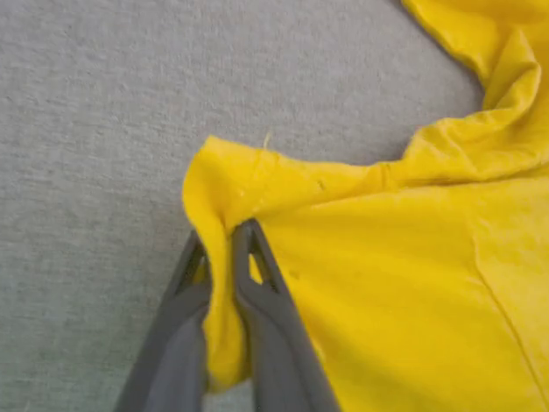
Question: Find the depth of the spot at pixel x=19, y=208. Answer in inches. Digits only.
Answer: 4.8

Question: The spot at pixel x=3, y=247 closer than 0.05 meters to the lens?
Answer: No

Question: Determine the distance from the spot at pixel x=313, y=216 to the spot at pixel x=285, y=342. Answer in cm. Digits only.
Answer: 6.8

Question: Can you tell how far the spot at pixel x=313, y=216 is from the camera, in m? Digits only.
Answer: 0.135

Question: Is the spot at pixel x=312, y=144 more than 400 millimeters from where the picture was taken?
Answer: No

